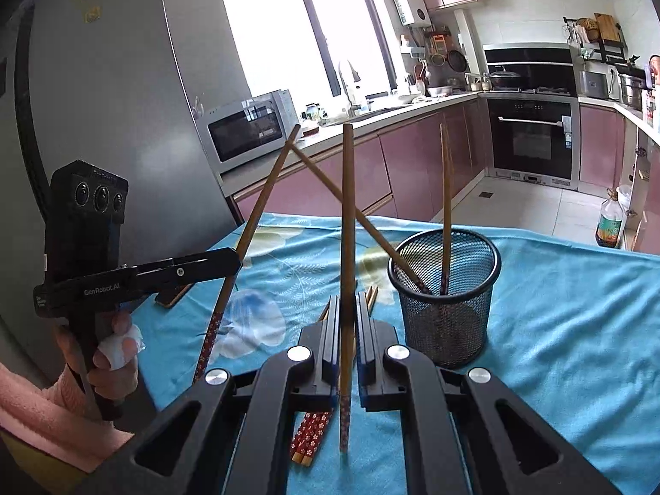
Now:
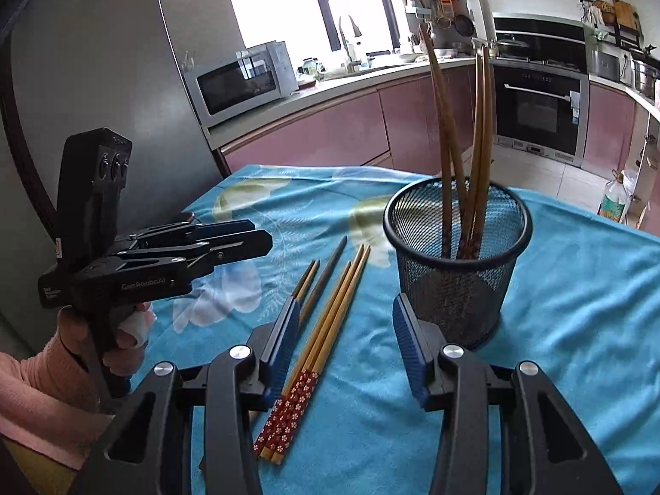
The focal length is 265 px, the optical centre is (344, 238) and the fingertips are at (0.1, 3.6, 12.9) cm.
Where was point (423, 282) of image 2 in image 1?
[421, 315]
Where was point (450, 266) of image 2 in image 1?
[439, 300]
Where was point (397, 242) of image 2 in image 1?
[397, 284]
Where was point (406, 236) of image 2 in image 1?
[407, 279]
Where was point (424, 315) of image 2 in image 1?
[423, 339]
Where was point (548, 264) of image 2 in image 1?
[531, 292]
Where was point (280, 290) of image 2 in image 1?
[302, 326]
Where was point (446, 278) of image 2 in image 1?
[440, 310]
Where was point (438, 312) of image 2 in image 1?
[433, 335]
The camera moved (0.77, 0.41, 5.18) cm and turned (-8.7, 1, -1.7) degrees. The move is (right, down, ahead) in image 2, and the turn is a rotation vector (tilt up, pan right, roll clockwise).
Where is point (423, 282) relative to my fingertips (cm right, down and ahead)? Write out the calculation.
Same point in image 1: (421, 315)
Lens distortion: too large to triangulate
Depth ~ 14.0 cm
Right of the camera = (x - centre x) * depth / focal length = (423 - 344) * 14.0 / 265 = 4.2 cm
Down from the camera = (y - centre y) * depth / focal length = (282 - 238) * 14.0 / 265 = 2.3 cm
From the fingertips = (right, down, depth) - fingertips = (4.2, 2.3, 14.0) - (0.1, 3.6, 12.9) = (4.1, -1.3, 1.1) cm
Is that point where the fingertips would close? maybe
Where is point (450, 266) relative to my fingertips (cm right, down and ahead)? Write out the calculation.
Same point in image 1: (439, 300)
Lens distortion: too large to triangulate
Depth ~ 11.5 cm
Right of the camera ~ 4.9 cm
Down from the camera ~ 1.3 cm
From the fingertips = (right, down, depth) - fingertips = (4.9, 1.3, 11.5) - (0.1, 3.6, 12.9) = (4.8, -2.3, -1.4) cm
Is that point where the fingertips would close? no
